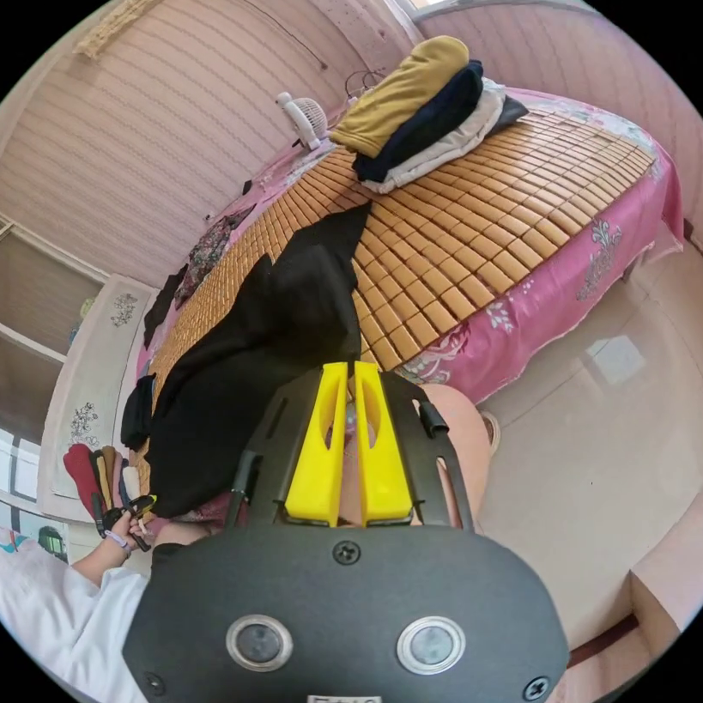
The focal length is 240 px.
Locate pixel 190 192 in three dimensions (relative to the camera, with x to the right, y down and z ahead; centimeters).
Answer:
(-120.4, -120.9, 134.7)

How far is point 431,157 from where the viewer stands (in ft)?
1.051

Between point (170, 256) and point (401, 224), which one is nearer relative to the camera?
point (401, 224)

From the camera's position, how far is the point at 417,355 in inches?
9.57

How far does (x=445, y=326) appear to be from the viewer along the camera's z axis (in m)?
0.233

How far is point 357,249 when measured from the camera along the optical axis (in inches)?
14.05

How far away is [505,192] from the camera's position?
24.1 cm

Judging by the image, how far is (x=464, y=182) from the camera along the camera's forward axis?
0.938 ft

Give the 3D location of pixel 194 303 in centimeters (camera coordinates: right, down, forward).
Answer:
(-64.3, -20.3, 85.8)

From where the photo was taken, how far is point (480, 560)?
0.124ft

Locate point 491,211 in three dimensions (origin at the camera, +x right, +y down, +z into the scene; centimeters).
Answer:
(17.5, -17.7, 24.4)

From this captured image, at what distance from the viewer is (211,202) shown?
147.5cm

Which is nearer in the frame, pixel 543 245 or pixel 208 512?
pixel 543 245

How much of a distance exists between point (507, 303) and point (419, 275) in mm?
106

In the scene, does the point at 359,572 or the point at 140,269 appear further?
the point at 140,269

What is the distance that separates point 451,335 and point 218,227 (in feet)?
3.962

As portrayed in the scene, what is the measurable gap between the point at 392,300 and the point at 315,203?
0.419 metres

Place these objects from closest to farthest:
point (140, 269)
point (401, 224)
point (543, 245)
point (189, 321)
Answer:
point (543, 245)
point (401, 224)
point (189, 321)
point (140, 269)

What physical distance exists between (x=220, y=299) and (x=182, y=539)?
27.18 inches

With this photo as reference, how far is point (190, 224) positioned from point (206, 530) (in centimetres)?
203.9

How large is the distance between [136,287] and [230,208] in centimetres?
112.7

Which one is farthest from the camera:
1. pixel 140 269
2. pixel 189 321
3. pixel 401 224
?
pixel 140 269

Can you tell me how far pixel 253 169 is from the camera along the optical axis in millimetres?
1421
